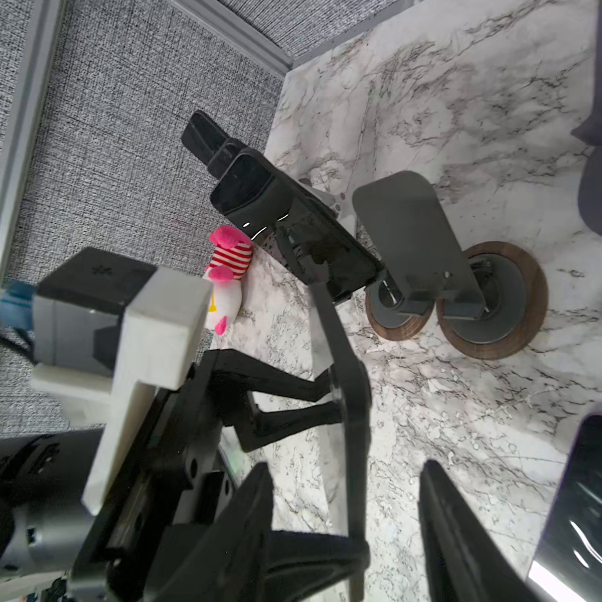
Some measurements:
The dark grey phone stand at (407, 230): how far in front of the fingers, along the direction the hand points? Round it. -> Still 15 centimetres.
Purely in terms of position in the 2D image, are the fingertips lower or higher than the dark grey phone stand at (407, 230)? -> In the 2D image, the fingertips appear lower than the dark grey phone stand at (407, 230).
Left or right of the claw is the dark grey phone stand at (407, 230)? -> My answer: right.
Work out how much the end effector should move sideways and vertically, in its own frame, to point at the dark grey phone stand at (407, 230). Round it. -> Go 4 centimetres to the right and 2 centimetres up.
